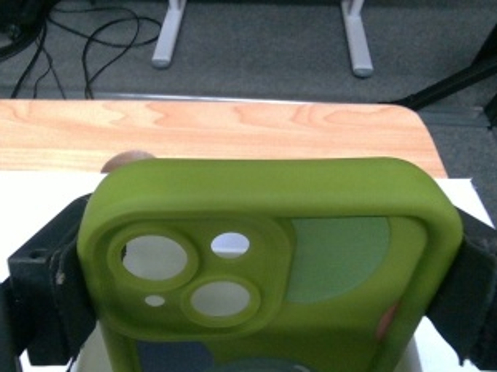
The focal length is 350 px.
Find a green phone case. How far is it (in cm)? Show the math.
Location: (266, 264)
Edges: (85, 271), (446, 269)
Size in the image = √((446 - 85)² + (271 - 269)²) = 361 px
True size ≈ 7.6 cm
Depth = focal length × true size / size in the image = 350 × 7.6 / 361 = 7.4 cm
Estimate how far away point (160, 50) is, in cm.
135.0
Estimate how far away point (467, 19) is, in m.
1.520
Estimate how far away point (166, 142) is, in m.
0.298
